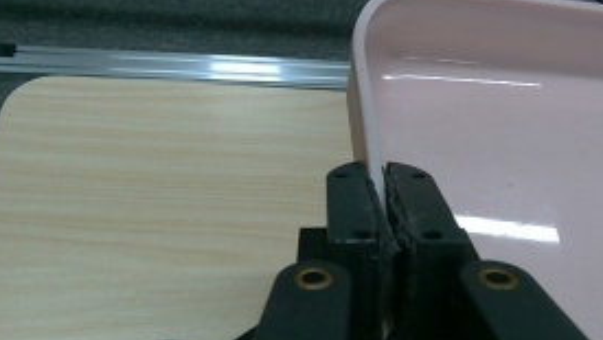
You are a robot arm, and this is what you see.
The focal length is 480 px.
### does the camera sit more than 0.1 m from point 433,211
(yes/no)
No

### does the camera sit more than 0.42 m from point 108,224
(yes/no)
No

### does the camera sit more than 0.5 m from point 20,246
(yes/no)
No

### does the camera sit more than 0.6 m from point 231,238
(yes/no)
No

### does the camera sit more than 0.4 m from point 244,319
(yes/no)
No

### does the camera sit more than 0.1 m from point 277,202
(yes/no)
Yes

